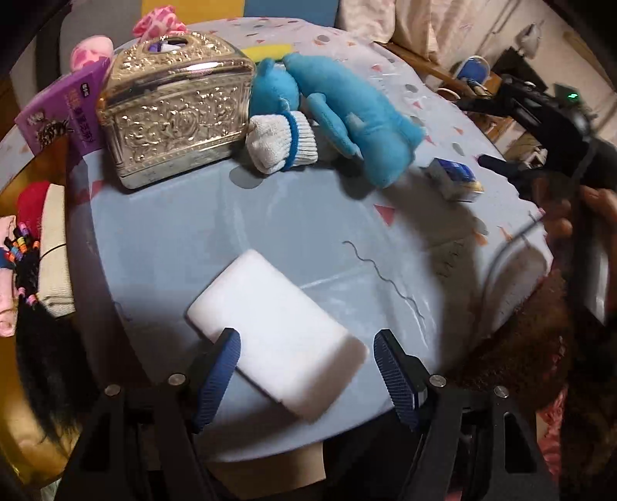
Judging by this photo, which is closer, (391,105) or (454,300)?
(454,300)

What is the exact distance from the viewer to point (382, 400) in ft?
0.469

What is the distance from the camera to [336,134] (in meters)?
0.182

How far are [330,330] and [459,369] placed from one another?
0.130m

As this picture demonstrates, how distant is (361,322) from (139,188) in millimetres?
218

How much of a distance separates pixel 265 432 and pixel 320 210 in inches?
6.78

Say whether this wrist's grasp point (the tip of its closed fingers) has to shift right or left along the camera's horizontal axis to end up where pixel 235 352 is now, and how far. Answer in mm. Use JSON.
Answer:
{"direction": "left", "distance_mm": 35}

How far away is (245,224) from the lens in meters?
0.174

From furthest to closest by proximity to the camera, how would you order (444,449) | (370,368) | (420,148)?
(420,148) → (370,368) → (444,449)

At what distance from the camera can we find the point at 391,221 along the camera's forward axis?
209 mm

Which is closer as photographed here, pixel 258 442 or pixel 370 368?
pixel 258 442

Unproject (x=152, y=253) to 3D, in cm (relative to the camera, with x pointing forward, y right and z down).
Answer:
(14.8, -11.3, -1.1)

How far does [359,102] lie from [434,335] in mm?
219

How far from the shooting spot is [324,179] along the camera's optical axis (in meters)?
0.212

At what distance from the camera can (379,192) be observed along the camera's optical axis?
0.728 feet

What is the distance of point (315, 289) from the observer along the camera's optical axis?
16.5 cm

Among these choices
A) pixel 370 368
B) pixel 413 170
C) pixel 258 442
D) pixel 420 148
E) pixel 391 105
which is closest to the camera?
pixel 258 442

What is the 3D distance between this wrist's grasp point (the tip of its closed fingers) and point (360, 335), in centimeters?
4.9

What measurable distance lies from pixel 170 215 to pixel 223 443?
169 millimetres

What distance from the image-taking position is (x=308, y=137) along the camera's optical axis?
0.184 metres

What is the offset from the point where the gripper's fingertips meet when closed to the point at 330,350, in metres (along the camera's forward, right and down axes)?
(0.016, 0.016, 0.018)

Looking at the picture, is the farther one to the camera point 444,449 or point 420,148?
point 420,148

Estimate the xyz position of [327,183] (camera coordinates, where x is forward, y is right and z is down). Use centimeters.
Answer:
(21.0, 1.9, -8.0)

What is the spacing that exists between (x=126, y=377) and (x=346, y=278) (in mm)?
174

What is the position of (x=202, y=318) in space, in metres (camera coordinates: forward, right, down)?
(0.136, -0.065, 0.031)

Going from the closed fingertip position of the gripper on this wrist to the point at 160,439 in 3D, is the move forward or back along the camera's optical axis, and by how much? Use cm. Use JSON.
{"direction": "back", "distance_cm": 8.8}

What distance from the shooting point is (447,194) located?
0.240 metres
